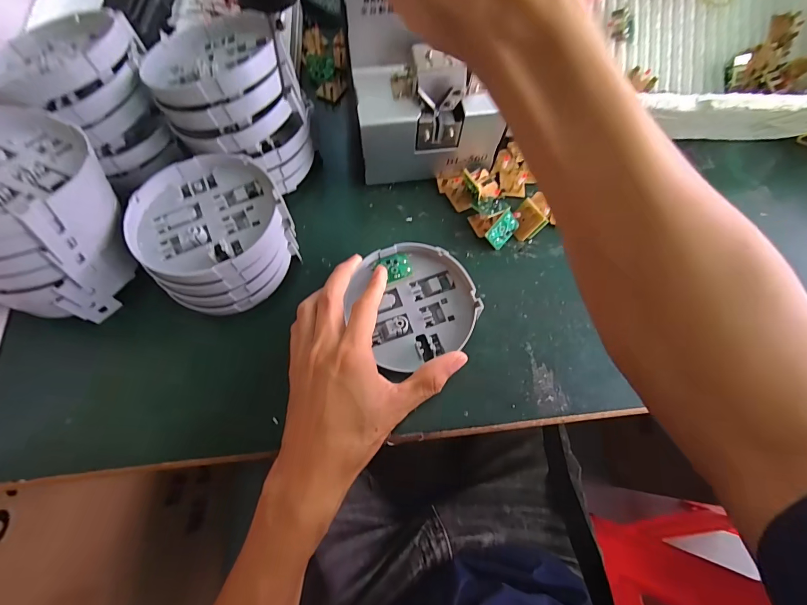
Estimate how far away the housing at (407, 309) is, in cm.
30.3
